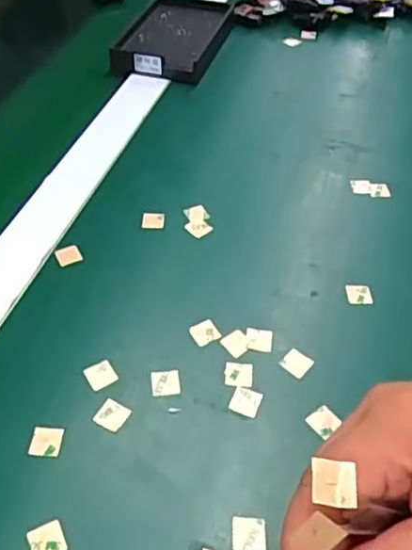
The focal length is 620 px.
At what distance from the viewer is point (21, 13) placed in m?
1.491

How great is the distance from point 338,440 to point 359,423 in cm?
1.1

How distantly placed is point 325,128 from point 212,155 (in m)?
0.113

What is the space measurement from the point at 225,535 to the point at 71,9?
5.063 feet

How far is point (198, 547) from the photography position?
29.9cm

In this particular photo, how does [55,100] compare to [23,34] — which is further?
[23,34]

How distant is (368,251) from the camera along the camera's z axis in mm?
432

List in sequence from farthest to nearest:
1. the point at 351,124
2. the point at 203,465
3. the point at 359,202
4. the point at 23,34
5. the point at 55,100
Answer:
the point at 23,34, the point at 55,100, the point at 351,124, the point at 359,202, the point at 203,465

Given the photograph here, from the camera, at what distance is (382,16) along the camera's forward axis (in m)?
0.666

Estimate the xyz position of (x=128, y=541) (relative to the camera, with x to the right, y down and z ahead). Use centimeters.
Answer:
(-3.6, 12.4, 30.1)

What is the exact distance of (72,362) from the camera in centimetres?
36.4

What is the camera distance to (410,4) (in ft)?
2.237

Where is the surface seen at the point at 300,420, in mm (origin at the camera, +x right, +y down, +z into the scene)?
(52, 79, 345)

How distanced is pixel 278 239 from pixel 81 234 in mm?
140

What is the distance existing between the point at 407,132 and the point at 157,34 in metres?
0.266

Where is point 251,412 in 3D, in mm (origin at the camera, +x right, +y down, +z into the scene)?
(25, 75, 347)

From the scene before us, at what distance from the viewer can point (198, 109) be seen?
0.552 metres

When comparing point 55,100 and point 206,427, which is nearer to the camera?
point 206,427

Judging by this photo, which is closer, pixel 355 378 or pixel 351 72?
pixel 355 378

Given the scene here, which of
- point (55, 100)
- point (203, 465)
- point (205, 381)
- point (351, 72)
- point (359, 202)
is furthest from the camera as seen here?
point (55, 100)

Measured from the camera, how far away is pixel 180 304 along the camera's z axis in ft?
1.291

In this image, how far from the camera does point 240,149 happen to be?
1.679 ft

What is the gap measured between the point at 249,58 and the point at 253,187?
209 mm
